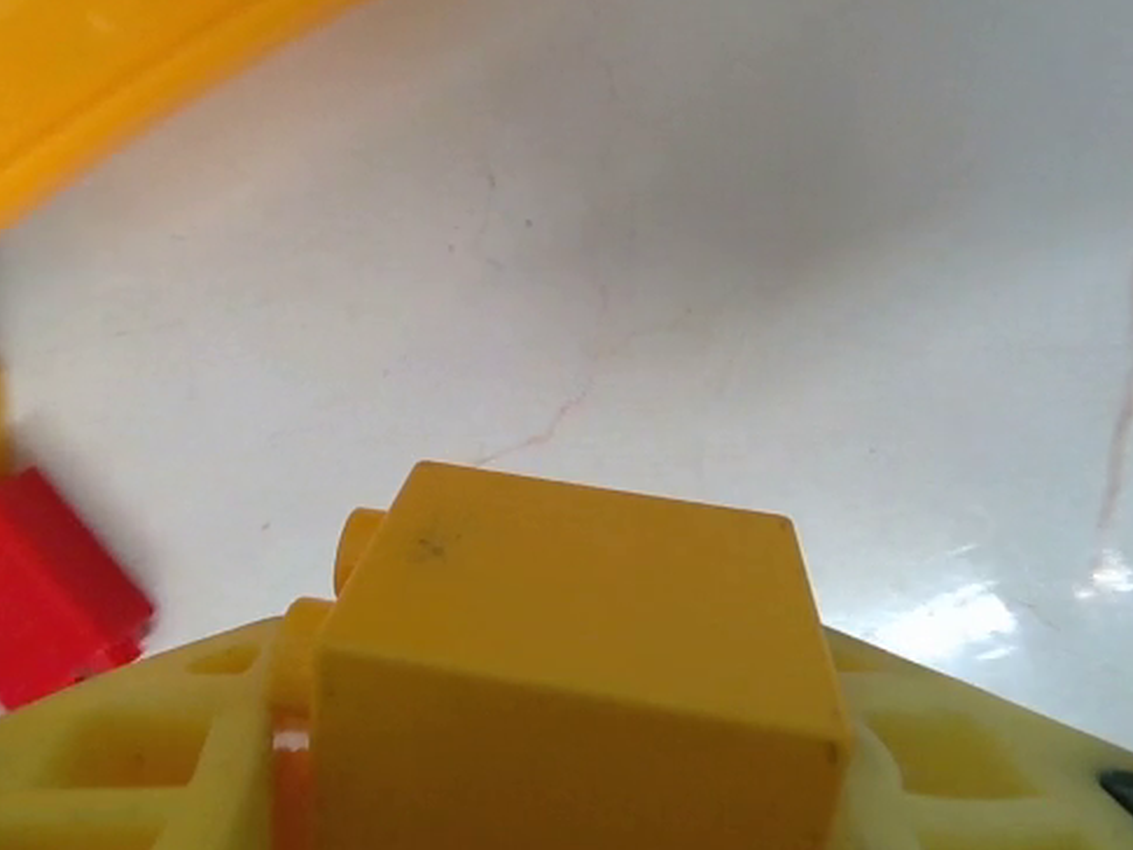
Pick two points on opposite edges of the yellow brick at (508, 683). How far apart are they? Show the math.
Real size ≈ 3.5 cm
Opposite edges: (316, 683), (835, 683)
Apparent size = 835 − 316 = 519 px
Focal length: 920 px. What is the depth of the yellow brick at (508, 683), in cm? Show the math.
Distance = focal length × real size / apparent size = 920 × 3.5 / 519 = 6.2 cm
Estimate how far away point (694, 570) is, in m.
0.075
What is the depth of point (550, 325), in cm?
15.2
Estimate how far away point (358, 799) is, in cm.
6.4
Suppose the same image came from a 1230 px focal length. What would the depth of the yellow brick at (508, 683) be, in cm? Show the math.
Distance = focal length × real size / apparent size = 1230 × 3.5 / 519 = 8.3 cm
